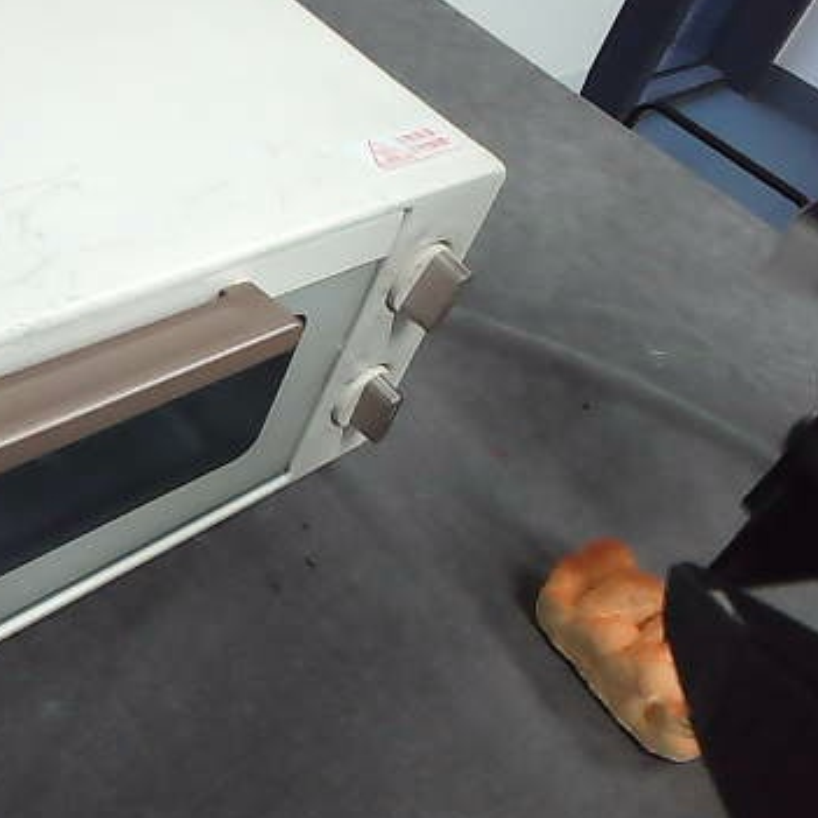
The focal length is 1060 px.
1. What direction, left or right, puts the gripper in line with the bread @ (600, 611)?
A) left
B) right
B)
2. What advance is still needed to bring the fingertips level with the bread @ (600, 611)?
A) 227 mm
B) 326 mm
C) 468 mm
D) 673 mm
B)
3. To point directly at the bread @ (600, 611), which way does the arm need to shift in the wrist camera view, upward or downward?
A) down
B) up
A)
